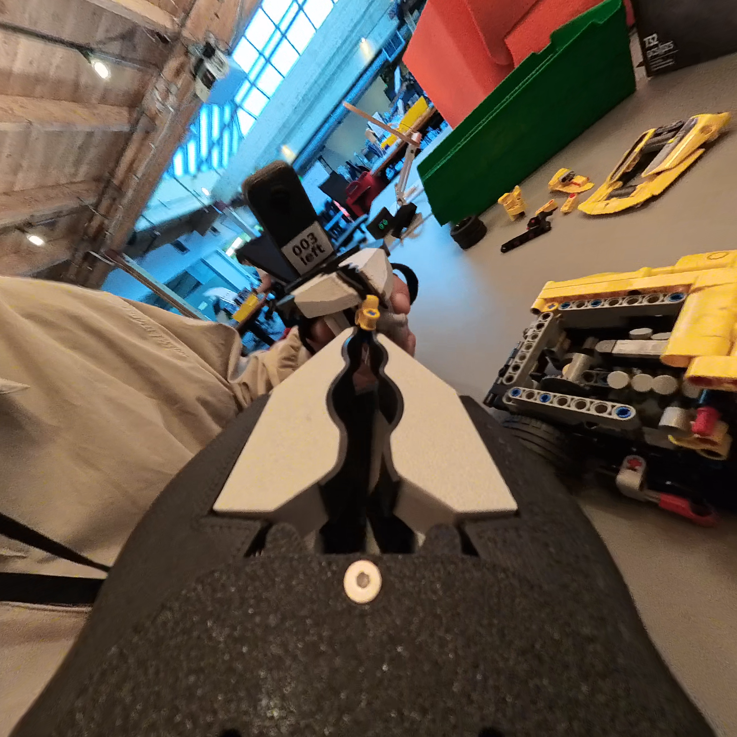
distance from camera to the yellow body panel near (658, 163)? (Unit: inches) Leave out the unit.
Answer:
10.3
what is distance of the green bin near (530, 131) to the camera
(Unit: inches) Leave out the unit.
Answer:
16.9
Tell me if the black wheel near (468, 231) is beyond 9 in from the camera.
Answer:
Yes.
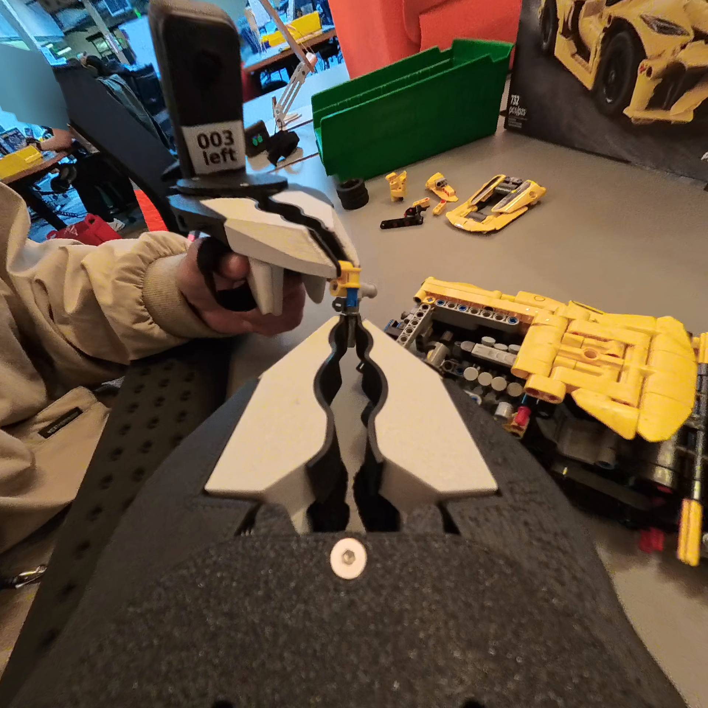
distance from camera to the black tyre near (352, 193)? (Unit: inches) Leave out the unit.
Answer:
16.9
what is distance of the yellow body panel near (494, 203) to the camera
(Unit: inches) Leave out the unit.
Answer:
14.2
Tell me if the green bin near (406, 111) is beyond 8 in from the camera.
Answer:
Yes.
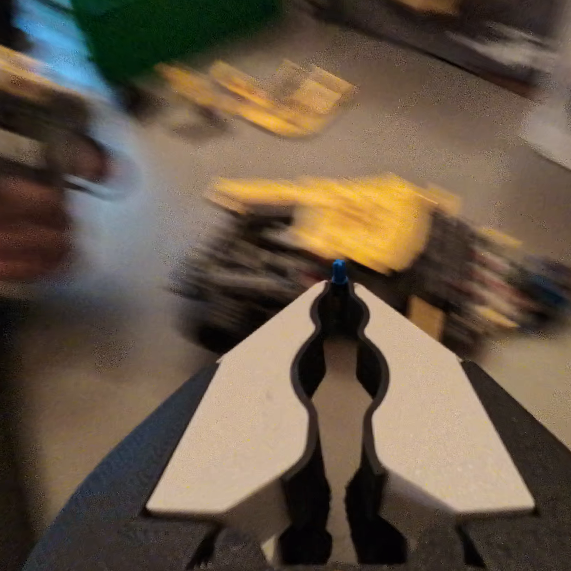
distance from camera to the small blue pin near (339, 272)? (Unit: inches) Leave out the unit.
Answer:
5.5
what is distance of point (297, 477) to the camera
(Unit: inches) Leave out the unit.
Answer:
2.6
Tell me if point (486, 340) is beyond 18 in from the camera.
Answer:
No.
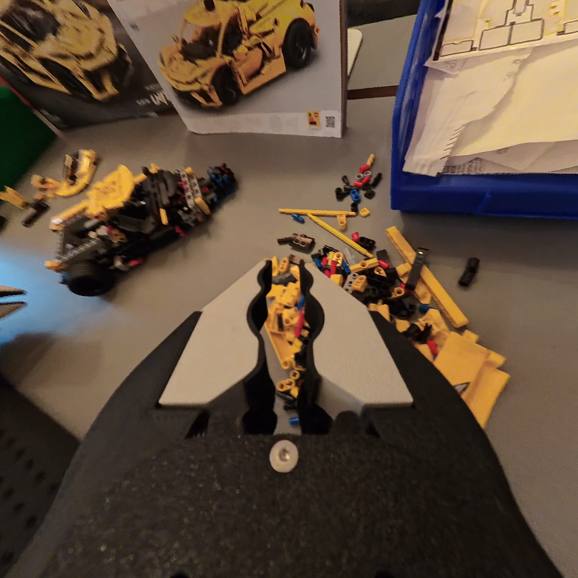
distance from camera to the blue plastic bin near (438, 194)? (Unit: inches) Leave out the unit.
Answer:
7.2
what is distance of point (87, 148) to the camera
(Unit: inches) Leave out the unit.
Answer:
20.0
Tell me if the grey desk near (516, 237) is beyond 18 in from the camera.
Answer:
No.
